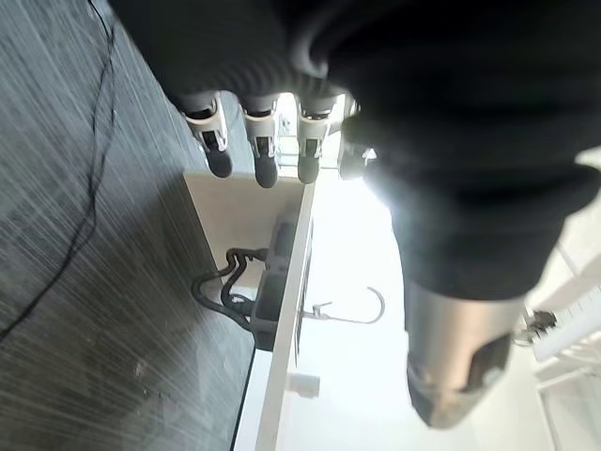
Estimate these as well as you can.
**Question:** So how far away from us is the spot at (x=475, y=384) in this picture? Round it. Write numbers in words.
**Answer:** eight centimetres

**Question:** At what distance from the camera does the spot at (x=436, y=320) appear? Round it. Write numbers in words.
**Answer:** seven centimetres

**Question:** how far away is the spot at (x=196, y=25) from the camera in this shot
Round it. Write numbers in words.
**Answer:** seven centimetres

**Question:** Say the depth of the spot at (x=585, y=116). Round it. Write numbers in words.
**Answer:** four centimetres

**Question:** Are the camera and the spot at (x=224, y=173) separated by more than 8.3 centimetres?
**Answer:** yes

**Question:** If I'm looking through this camera, how far away is the spot at (x=245, y=24)? Round it. Write numbers in words.
**Answer:** seven centimetres

**Question:** So how far away from us is the spot at (x=254, y=119) in this picture? Round it. Write numbers in words.
**Answer:** fourteen centimetres

**Question:** Estimate, in the real 3D scene, the distance from the spot at (x=475, y=384) to the spot at (x=196, y=25). Round it. Write numbers in words.
**Answer:** twelve centimetres

